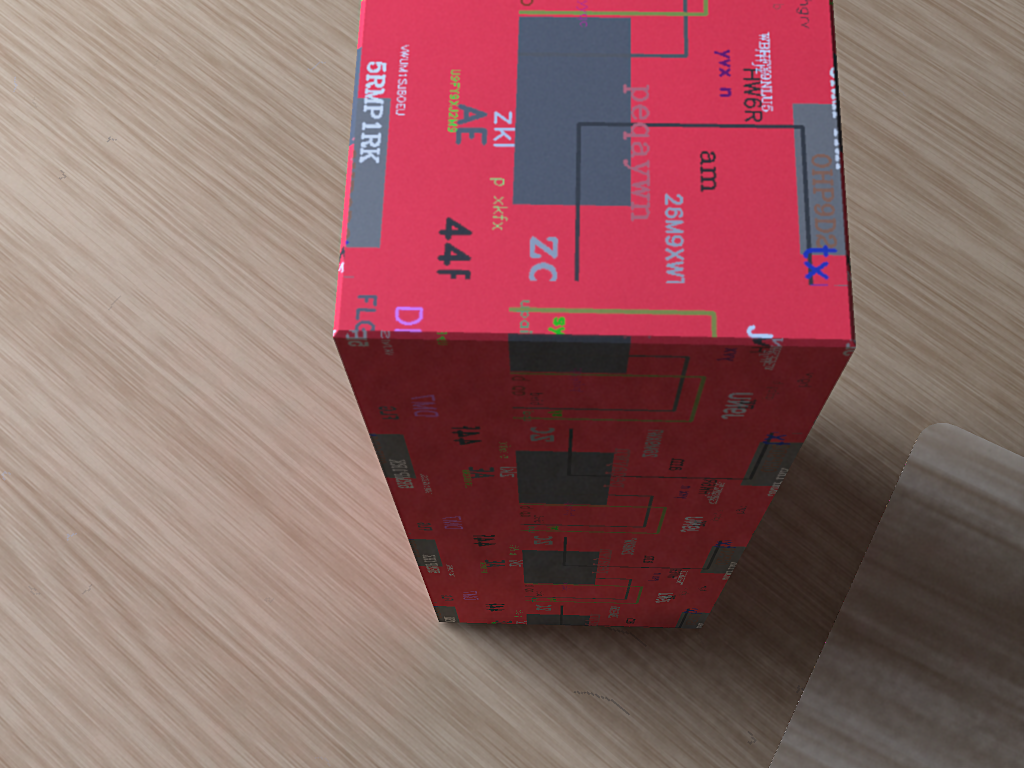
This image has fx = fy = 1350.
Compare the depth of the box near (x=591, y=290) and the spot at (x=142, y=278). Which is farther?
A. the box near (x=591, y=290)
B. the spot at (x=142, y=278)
B
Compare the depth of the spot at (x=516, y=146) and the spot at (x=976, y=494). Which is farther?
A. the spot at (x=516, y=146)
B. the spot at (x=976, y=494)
B
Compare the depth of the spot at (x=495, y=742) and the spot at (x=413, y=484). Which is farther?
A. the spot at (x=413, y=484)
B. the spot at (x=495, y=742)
B
